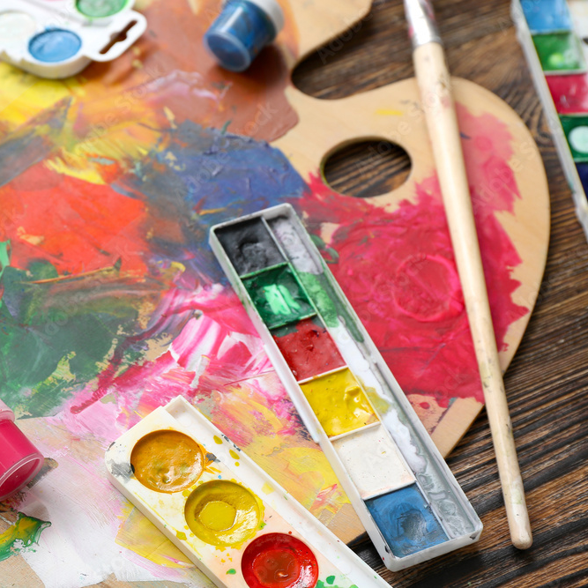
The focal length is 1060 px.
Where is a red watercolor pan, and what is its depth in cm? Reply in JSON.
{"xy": [308, 348], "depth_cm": 38.4}
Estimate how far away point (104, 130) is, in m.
0.44
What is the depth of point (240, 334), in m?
0.39
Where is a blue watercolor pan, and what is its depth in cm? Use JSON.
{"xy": [406, 521], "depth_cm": 35.2}
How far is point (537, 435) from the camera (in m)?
0.38
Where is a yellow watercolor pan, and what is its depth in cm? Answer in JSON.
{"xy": [338, 402], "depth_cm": 37.3}
